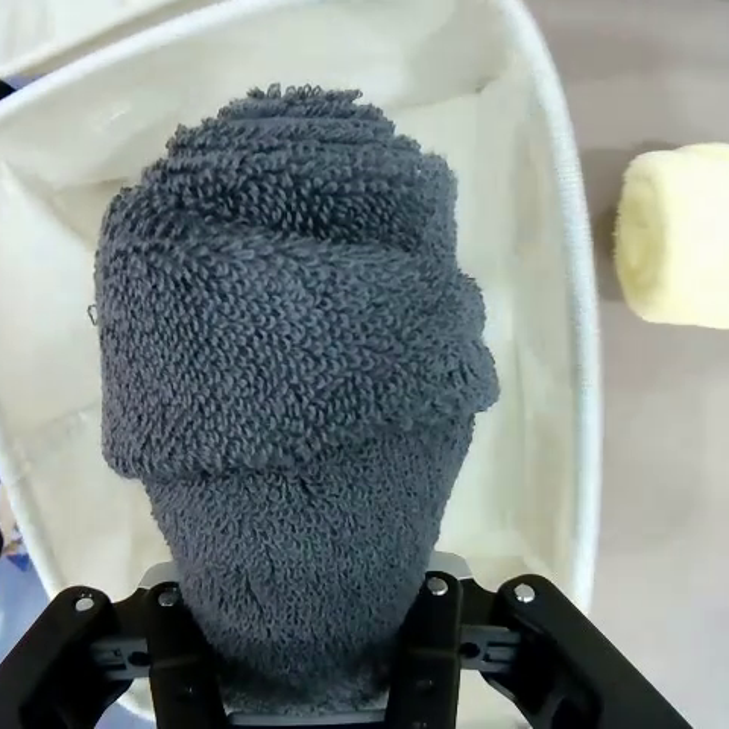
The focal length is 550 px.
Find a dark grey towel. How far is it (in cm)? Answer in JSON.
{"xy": [295, 348], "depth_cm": 7.5}
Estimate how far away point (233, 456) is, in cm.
7.7
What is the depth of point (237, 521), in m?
0.084
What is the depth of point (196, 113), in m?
0.212
